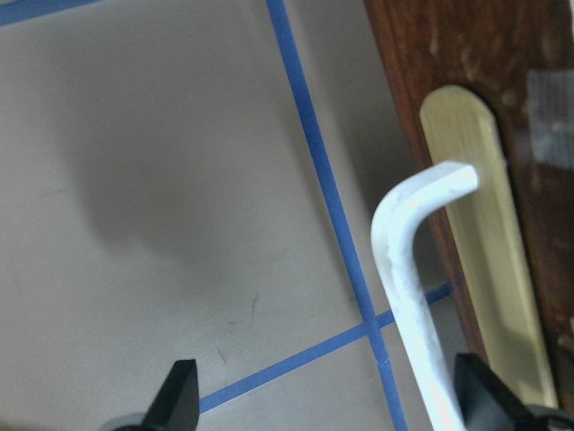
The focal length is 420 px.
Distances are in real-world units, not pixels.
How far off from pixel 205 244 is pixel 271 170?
62 millimetres

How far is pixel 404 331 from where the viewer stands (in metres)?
0.151

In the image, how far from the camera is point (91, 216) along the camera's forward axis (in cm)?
24.0

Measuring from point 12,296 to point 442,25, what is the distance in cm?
25.5

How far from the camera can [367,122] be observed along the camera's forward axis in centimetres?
27.4

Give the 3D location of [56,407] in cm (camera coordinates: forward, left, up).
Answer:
(25.9, 14.8, -11.9)

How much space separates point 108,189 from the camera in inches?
9.43

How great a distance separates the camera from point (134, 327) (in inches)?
10.27

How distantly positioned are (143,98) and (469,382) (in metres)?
0.209

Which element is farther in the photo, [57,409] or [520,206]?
[57,409]

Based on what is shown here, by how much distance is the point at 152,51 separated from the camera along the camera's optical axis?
9.07 inches

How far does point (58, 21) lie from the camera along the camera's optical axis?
0.215m

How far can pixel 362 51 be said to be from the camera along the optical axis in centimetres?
26.3

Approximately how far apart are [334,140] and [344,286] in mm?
101

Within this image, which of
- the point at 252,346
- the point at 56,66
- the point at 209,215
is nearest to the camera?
the point at 56,66

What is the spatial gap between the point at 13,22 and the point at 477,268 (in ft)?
0.812

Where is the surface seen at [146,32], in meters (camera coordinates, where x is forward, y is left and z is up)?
(0.227, 0.080, 0.099)

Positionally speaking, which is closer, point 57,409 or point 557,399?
point 557,399

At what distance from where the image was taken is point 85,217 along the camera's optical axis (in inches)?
9.42

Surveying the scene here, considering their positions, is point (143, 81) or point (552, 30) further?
point (143, 81)

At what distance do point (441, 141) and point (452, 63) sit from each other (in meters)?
0.026

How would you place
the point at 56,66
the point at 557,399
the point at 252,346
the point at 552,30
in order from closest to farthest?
the point at 552,30
the point at 557,399
the point at 56,66
the point at 252,346

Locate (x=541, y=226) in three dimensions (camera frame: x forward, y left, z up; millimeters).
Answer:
(130, -77, -4)
